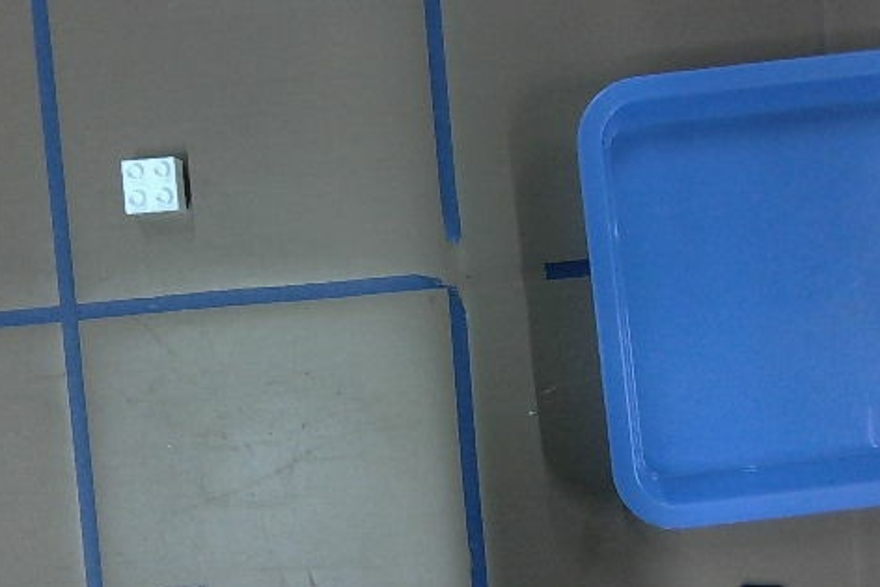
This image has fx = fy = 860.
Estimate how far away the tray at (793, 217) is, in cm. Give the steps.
True size ≈ 26.5 cm
Edges: (786, 61), (834, 510)
Size in pixels = sqrt((834 - 786)^2 + (510 - 61)^2) = 452 px
Distance from the camera = focal length * true size / size in pixels = 860 * 26.5 / 452 = 50.4 cm
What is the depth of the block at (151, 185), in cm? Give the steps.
True size ≈ 3.7 cm
Edges: (124, 187), (184, 183)
Size in pixels = sqrt((184 - 124)^2 + (187 - 183)^2) = 60 px
Distance from the camera = focal length * true size / size in pixels = 860 * 3.7 / 60 = 53.0 cm
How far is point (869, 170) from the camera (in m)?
0.53
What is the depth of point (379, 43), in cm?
54.0
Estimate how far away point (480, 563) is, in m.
0.55
